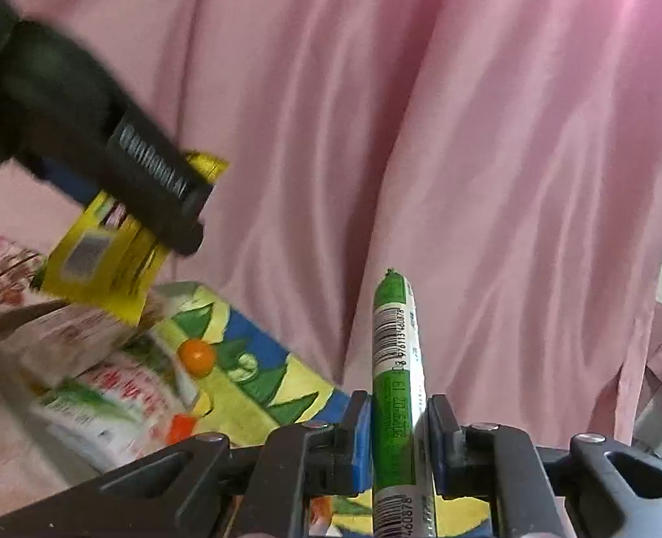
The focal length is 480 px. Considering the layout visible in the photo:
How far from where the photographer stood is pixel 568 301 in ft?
1.565

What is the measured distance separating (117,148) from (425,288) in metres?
0.390

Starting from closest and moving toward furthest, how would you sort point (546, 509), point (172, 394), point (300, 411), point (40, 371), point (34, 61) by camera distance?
1. point (546, 509)
2. point (34, 61)
3. point (40, 371)
4. point (172, 394)
5. point (300, 411)

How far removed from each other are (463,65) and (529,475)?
43.3 centimetres

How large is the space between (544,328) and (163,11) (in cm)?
57.2

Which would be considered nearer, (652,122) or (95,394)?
(95,394)

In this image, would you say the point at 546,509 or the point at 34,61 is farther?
the point at 34,61

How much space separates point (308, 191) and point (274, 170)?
4.4cm

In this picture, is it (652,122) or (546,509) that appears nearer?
(546,509)

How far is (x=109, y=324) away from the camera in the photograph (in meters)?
0.296

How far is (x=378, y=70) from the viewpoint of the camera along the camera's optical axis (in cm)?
49.2

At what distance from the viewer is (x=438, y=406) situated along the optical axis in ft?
0.385

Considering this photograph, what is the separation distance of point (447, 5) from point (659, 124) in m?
0.259

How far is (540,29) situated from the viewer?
0.423m

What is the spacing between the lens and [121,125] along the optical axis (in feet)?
0.378

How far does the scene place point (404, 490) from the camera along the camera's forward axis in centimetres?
11.0

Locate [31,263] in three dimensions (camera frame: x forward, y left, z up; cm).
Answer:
(38.3, 27.6, 0.8)

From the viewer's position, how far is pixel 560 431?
1.509ft

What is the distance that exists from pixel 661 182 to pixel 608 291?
0.135m

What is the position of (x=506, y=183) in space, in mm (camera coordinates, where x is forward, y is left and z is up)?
(461, -175, 87)

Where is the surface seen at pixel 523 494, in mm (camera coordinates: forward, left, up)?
(66, -29, -35)

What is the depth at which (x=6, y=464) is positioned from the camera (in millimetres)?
214

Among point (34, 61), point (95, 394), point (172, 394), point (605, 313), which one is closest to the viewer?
point (34, 61)
